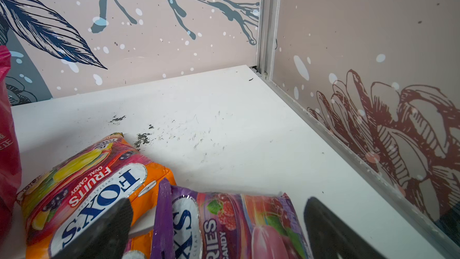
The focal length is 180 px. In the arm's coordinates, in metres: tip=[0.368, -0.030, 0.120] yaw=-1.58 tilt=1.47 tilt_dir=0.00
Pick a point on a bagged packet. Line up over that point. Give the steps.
Bagged packet: at (109, 174)
Going straight down, the gripper lands at: (222, 258)
Gap right in the image ≈ -0.125 m
Gap up in the image ≈ 0.077 m
Image right, in the arm's axes = (cos(yaw), sin(yaw)) = (cos(-1.58), sin(-1.58)) = (-0.009, -1.000)
Image up, in the arm's axes = (-sin(yaw), cos(yaw)) = (1.000, -0.009)
Move = gap right × image right + gap up × image up = -0.125 × (-0.009, -1.000) + 0.077 × (1.000, -0.009) = (0.078, 0.124) m
Goal = tip + move = (0.368, -0.030) + (0.078, 0.124) = (0.446, 0.094) m
Distance to move = √(0.078² + 0.124²) = 0.146 m
Already lined up (within 0.02 m)? 0.146 ≥ 0.02, so no
